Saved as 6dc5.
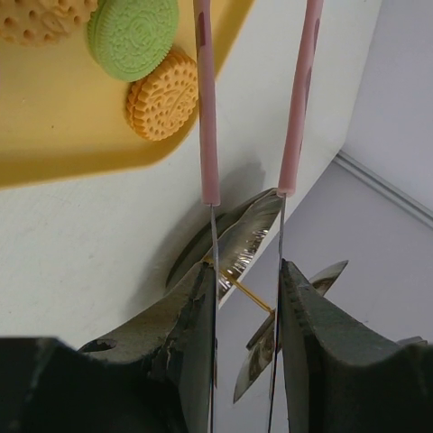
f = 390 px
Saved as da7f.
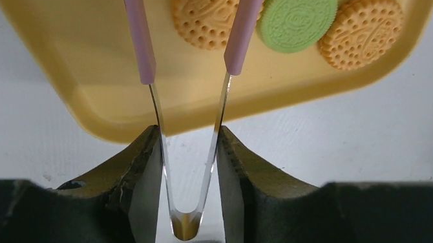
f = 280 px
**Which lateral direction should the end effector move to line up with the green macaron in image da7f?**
right

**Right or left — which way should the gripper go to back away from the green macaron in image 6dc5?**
right

